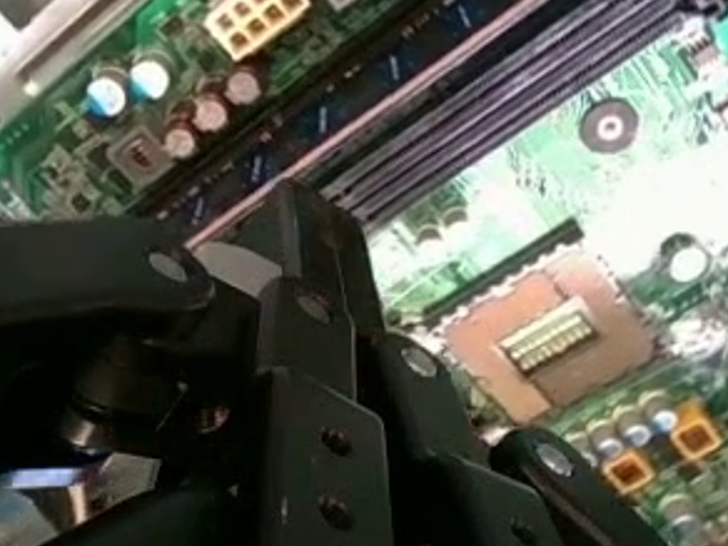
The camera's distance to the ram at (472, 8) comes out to 174 mm.
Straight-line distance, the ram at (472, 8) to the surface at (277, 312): 81 mm.
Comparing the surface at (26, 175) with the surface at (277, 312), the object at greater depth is the surface at (26, 175).
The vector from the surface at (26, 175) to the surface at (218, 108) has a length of 52 mm.
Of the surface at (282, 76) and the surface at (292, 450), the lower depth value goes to the surface at (292, 450).
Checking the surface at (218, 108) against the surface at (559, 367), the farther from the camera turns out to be the surface at (559, 367).
